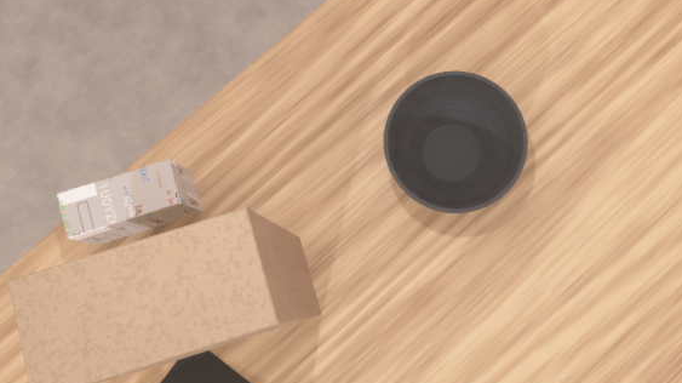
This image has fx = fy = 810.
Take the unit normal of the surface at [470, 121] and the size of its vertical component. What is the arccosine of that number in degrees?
Roughly 42 deg.
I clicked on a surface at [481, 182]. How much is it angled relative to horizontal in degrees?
Roughly 48 deg.
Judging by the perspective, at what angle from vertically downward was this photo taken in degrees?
Roughly 9 deg.
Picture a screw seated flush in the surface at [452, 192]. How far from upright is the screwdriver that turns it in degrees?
Roughly 47 deg.
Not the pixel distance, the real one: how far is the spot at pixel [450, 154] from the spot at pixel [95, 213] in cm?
Roughly 28.2 cm.
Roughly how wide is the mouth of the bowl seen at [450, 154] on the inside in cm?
Roughly 10.6 cm.
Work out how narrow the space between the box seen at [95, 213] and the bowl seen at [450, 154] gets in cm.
Roughly 15.7 cm.
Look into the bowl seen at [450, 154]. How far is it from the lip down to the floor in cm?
Roughly 5.0 cm.
